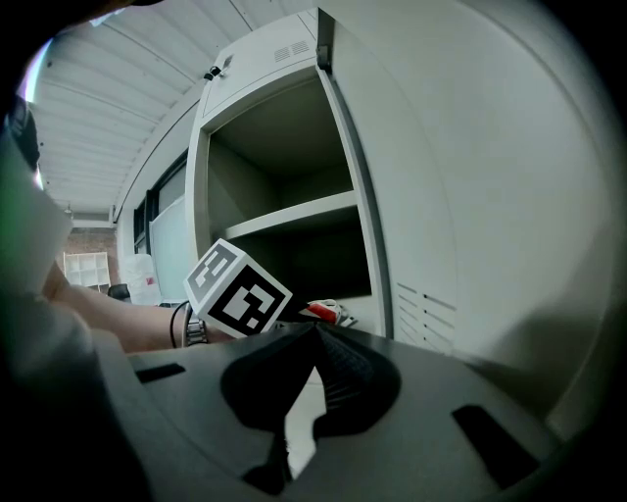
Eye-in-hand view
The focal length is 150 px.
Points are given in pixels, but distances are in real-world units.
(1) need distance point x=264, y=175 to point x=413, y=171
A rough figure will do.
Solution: About 52 centimeters.
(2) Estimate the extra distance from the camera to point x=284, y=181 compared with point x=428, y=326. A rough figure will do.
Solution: About 52 centimeters.
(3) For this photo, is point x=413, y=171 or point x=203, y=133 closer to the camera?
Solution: Point x=413, y=171.
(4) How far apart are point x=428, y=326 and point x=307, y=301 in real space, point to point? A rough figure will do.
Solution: About 37 centimeters.
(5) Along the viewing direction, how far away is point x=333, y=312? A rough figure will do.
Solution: About 25 centimeters.
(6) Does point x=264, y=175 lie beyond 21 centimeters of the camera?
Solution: Yes.
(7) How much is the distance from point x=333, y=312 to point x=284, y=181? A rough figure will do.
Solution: About 56 centimeters.
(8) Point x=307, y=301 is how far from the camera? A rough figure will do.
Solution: About 42 centimeters.
